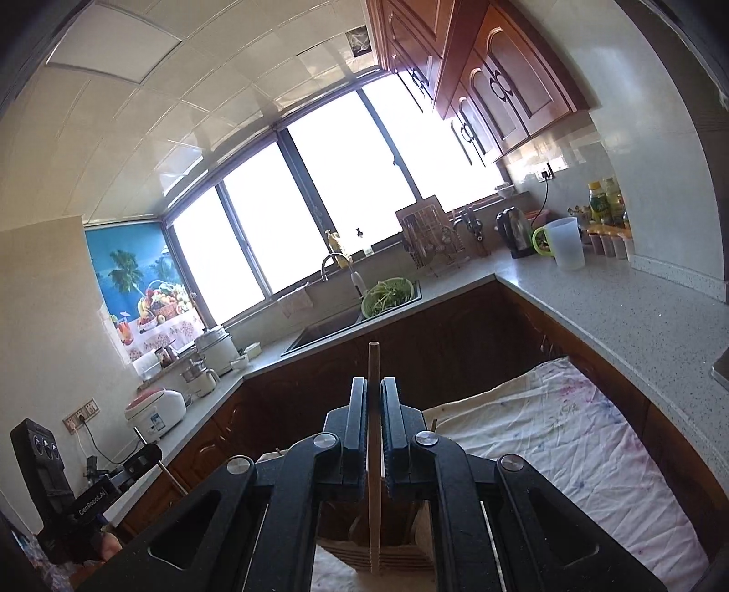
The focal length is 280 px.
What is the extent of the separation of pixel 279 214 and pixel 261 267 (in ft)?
1.458

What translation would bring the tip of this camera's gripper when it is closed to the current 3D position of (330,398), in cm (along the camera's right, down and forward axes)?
(-21.0, 41.4, 129.1)

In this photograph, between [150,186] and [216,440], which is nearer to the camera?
[216,440]

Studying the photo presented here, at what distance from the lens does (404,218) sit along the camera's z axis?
1.460 metres

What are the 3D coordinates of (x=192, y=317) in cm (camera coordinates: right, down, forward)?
(-152.0, 4.3, 204.8)

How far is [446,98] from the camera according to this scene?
43.73 inches

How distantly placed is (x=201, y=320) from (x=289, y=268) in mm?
968

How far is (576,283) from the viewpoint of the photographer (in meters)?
0.653

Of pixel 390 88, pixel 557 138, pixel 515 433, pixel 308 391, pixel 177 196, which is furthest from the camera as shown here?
pixel 177 196

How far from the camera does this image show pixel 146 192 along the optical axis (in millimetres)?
1485

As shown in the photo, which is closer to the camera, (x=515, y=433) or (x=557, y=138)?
(x=515, y=433)

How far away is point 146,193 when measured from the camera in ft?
4.885

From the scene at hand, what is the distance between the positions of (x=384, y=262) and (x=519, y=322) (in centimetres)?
93.4

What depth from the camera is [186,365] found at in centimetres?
147.5

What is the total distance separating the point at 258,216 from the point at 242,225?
164mm

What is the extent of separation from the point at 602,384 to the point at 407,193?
1663mm

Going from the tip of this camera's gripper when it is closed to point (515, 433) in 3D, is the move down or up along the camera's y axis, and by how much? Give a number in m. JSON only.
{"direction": "down", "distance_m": 0.173}

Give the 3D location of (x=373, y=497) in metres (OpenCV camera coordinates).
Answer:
(0.001, 0.086, 0.110)

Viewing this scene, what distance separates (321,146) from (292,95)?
458 mm

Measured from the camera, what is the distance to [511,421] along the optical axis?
43.5cm

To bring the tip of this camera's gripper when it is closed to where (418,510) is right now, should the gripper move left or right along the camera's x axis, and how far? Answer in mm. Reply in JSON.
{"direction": "right", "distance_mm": 49}

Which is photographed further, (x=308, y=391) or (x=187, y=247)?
(x=187, y=247)

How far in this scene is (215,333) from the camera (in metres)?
1.702

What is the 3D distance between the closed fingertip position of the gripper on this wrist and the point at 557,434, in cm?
40.8

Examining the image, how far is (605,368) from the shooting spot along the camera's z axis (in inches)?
15.81

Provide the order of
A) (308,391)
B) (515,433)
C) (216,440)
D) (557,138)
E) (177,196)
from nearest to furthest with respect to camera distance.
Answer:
(515,433), (557,138), (216,440), (308,391), (177,196)

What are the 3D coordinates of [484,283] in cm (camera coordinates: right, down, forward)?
(49.4, -12.5, 114.8)
